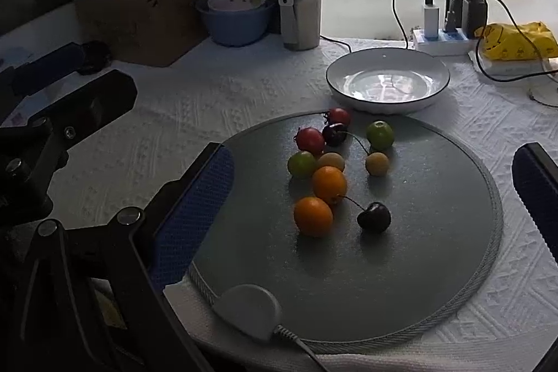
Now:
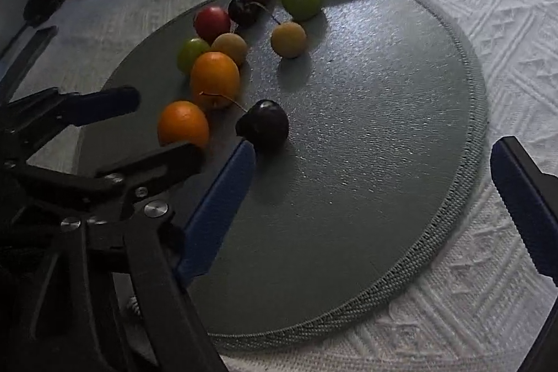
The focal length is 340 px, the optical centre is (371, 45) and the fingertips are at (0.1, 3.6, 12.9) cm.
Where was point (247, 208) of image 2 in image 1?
[365, 266]
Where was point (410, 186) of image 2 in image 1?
[461, 253]
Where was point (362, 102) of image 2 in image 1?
[429, 209]
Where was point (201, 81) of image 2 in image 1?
[325, 185]
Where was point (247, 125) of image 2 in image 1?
[367, 218]
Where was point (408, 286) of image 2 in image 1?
[466, 302]
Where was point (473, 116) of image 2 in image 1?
[495, 218]
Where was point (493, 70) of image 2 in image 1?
[505, 193]
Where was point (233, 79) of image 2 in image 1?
[345, 186]
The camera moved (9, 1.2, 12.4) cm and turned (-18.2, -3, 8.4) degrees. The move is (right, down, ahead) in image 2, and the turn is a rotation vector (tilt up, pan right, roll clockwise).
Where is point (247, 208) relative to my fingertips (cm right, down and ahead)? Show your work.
In image 1: (365, 266)
Lens distortion: too large to triangulate
Depth by eye ≈ 14.8 cm
Right of the camera ≈ -6.2 cm
Down from the camera ≈ 8.1 cm
From the fingertips = (right, down, depth) − fingertips = (-6.2, 8.1, 14.8) − (0.1, 3.6, 12.9) = (-6.3, 4.5, 1.9) cm
If I closed now, would that point be between the fingertips? no
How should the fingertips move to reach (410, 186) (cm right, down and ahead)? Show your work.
In image 1: (461, 253)
Lens distortion: too large to triangulate
Depth by eye ≈ 14.8 cm
Right of the camera ≈ 1.8 cm
Down from the camera ≈ 6.5 cm
From the fingertips = (right, down, depth) − fingertips = (1.8, 6.5, 14.8) − (0.1, 3.6, 12.9) = (1.7, 2.9, 1.9) cm
If I closed now, would that point be between the fingertips? no
